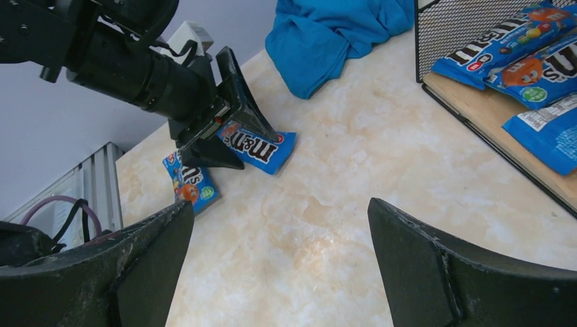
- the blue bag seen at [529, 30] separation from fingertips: 30.8 cm.
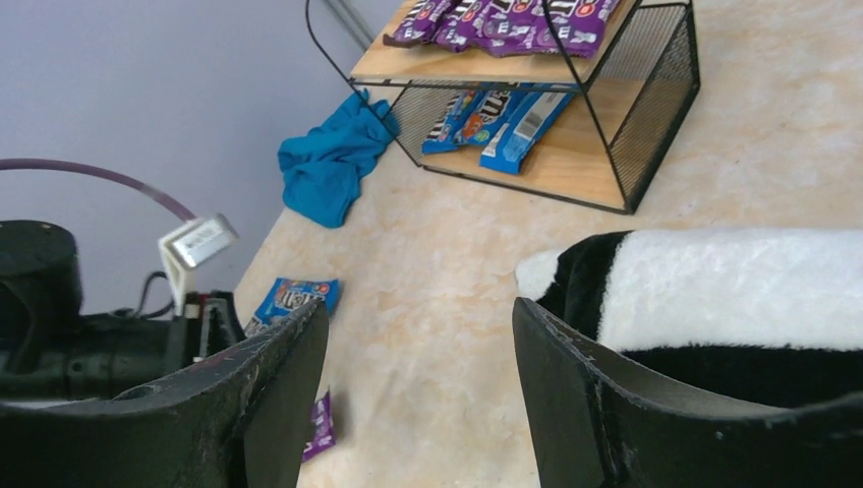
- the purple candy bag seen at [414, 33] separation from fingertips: 33.6 cm.
